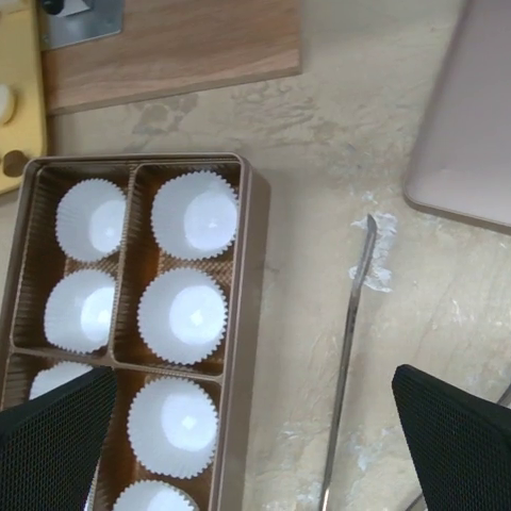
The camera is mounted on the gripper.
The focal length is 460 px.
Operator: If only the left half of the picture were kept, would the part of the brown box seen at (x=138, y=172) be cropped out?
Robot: no
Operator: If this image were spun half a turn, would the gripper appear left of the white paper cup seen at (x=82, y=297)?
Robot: yes
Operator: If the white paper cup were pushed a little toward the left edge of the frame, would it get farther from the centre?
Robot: yes
